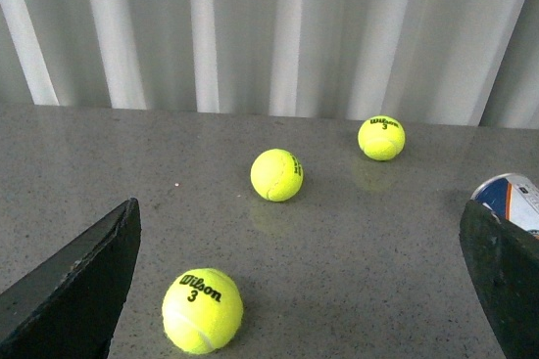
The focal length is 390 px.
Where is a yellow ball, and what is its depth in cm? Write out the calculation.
Position in the image: (201, 308)
Opposite edges: (162, 316), (242, 306)
Size in pixels = √((242 - 162)² + (316 - 306)²) = 81 px
Actual size ≈ 6.6 cm
Depth = focal length × actual size / size in pixels = 390 × 6.6 / 81 = 31.8 cm
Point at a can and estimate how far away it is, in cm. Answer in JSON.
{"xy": [509, 194], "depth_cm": 42.0}
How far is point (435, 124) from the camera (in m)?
0.725
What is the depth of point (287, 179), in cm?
47.8
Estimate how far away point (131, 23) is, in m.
0.621
